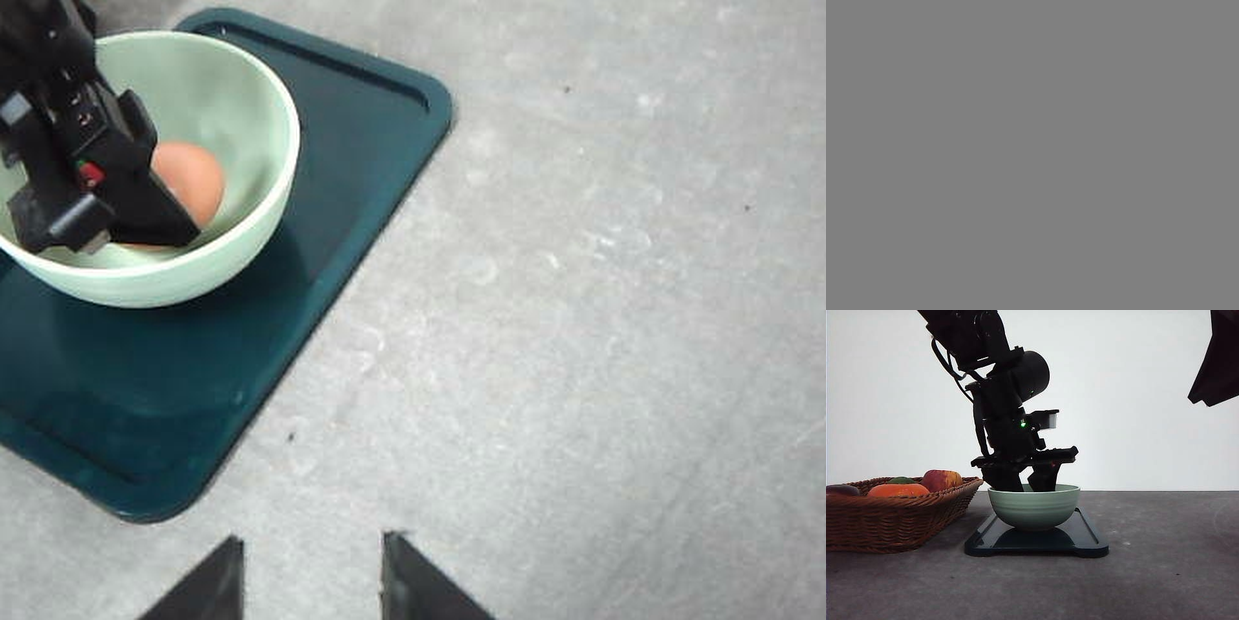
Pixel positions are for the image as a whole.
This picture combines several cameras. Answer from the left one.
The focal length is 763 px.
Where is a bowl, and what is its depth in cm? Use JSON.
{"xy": [239, 117], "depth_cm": 34.1}
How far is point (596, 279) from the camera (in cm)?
34.2
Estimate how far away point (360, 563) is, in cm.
28.5
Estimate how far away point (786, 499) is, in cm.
29.1
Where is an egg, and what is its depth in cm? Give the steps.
Location: (186, 182)
Opposite edges: (167, 143), (217, 205)
Size in the image = √((217 - 167)² + (205 - 143)²) = 80 px
Real size ≈ 3.3 cm
Distance from the camera = focal length × real size / size in the image = 763 × 3.3 / 80 = 31.5 cm
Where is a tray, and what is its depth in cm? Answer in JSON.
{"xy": [167, 365], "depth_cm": 32.4}
